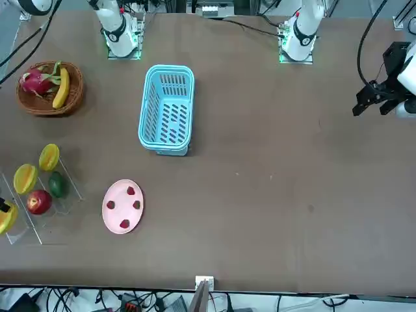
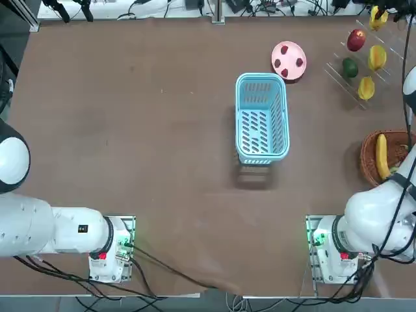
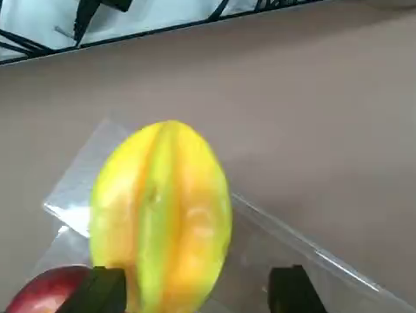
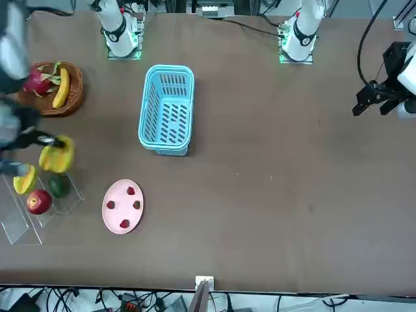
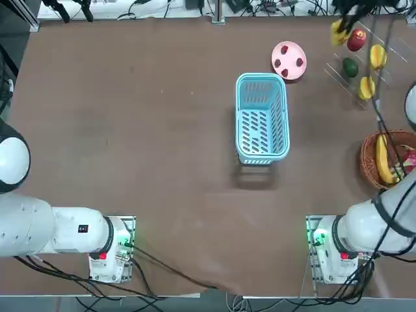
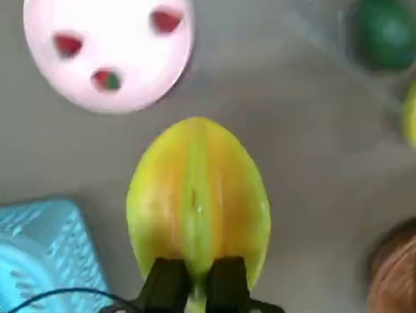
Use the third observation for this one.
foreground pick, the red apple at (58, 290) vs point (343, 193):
red apple at (58, 290)
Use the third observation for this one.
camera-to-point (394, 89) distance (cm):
37.9
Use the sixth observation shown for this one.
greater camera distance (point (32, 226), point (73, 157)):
point (73, 157)
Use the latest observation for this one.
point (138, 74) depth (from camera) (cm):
44.6
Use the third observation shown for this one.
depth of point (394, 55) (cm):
38.4
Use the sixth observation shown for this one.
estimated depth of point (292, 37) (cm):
43.9
